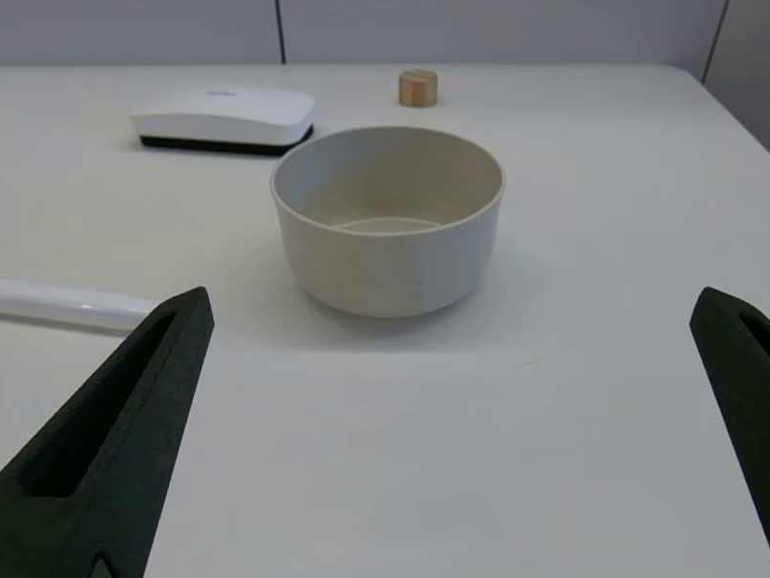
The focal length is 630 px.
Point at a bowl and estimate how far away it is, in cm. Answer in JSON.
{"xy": [388, 189], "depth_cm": 33.8}
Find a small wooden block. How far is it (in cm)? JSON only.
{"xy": [418, 81], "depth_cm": 48.1}
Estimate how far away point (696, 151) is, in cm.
41.6
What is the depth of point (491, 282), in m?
0.301
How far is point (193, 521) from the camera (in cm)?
19.9
